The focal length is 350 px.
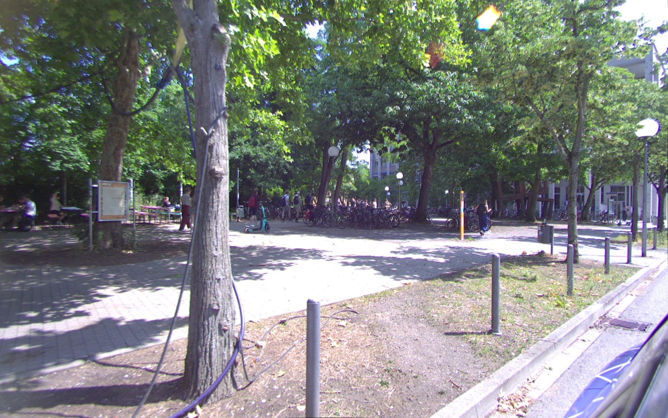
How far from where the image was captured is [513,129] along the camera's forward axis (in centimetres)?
1439

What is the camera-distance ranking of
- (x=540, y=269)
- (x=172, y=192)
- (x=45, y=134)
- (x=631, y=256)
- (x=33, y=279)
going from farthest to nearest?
1. (x=172, y=192)
2. (x=45, y=134)
3. (x=631, y=256)
4. (x=540, y=269)
5. (x=33, y=279)

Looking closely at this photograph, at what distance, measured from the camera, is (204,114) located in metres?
2.39

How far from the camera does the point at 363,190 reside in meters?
74.4

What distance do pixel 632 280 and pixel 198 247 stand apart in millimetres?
9822

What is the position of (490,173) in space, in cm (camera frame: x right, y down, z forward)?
(1918, -362, 4126)

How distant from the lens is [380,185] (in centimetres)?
7270

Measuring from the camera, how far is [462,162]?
3824 centimetres

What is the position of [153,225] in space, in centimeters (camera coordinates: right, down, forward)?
(-807, 90, 1582)

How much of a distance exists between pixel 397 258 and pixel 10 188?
2171 centimetres

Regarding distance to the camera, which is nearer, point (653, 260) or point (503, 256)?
point (503, 256)

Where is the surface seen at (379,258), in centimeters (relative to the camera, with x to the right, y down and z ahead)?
(118, 121, 813)

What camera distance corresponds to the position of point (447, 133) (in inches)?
790

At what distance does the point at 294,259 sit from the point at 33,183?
19.0 meters

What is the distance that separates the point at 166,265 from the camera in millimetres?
6782

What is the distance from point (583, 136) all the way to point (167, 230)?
14.1 meters

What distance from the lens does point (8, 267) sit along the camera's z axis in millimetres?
6250

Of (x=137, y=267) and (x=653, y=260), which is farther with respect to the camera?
(x=653, y=260)

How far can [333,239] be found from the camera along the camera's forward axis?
39.2 ft

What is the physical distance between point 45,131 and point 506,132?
19.7 metres

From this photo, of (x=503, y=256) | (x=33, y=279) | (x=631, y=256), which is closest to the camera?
(x=33, y=279)

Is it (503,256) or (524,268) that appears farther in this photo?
(503,256)

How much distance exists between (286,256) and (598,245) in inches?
458
